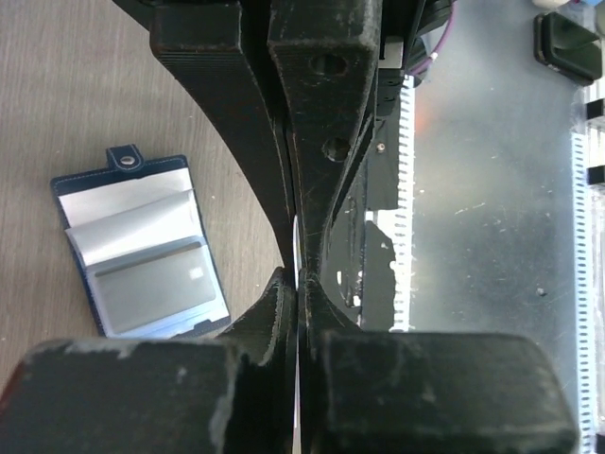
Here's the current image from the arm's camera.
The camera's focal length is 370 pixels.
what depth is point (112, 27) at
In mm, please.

Around 314 millimetres.

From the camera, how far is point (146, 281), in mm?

It's about 302 millimetres away.

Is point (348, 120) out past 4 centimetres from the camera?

yep

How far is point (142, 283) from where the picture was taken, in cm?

Depth: 30.0 centimetres.

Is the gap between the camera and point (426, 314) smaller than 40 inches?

yep

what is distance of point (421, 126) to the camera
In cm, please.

Approximately 46.0 centimetres.

